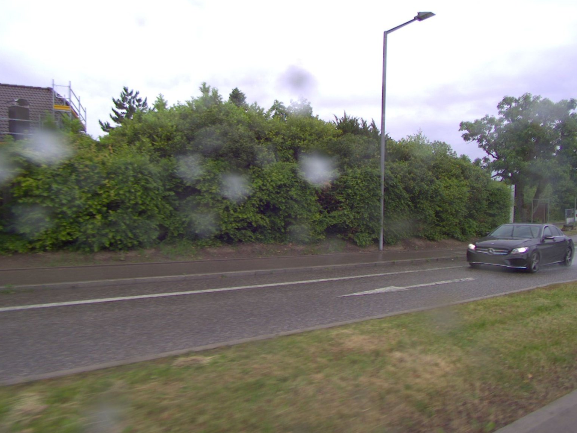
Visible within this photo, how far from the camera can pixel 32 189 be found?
329 inches

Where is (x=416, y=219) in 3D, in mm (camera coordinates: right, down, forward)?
(5683, 112, 16920)

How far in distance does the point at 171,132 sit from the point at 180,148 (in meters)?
1.01

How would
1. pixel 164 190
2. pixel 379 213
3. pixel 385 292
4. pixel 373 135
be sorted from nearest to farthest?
pixel 385 292
pixel 164 190
pixel 379 213
pixel 373 135

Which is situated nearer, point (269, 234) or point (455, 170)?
point (269, 234)

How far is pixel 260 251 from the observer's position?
11.6 meters

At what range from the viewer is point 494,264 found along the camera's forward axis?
1224 cm

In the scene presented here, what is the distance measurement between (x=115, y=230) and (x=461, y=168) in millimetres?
17266

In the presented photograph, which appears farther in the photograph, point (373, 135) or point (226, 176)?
point (373, 135)

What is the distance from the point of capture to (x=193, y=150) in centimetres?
1121

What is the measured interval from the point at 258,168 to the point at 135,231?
4.28 meters

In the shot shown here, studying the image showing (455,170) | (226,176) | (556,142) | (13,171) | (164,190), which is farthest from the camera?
(556,142)

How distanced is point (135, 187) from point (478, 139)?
36.0 metres

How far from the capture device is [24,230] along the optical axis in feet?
27.4

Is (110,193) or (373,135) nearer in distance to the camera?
(110,193)

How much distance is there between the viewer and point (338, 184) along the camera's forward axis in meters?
14.3

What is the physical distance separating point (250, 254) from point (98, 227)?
4328 millimetres

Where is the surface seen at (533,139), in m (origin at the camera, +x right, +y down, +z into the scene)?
(21.69, -6.53, 34.34)

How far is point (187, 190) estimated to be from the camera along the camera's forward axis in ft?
37.1

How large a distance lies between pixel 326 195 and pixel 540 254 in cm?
691

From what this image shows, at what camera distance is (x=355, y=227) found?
46.9 feet

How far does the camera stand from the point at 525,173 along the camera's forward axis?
33.7m

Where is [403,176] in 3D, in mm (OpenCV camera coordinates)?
(4709, -1562, 15532)
